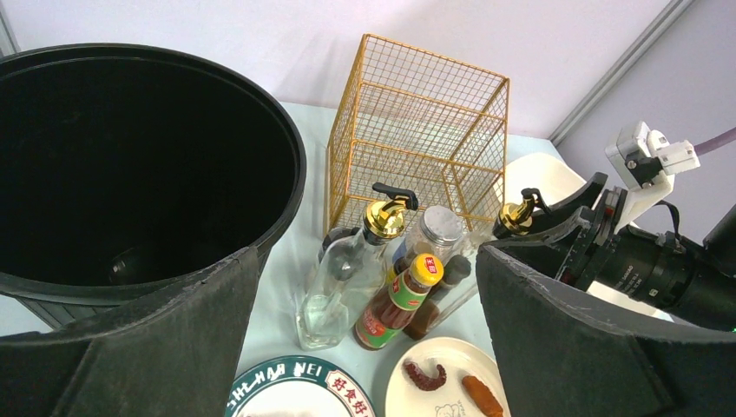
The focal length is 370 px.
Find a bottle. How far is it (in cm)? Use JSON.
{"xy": [351, 271], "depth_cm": 35.5}
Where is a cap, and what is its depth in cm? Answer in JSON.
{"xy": [425, 269], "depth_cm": 37.9}
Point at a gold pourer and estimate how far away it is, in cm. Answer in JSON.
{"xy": [384, 212], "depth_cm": 30.6}
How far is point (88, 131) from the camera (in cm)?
33.6
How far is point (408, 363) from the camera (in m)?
0.489
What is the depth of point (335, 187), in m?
0.599
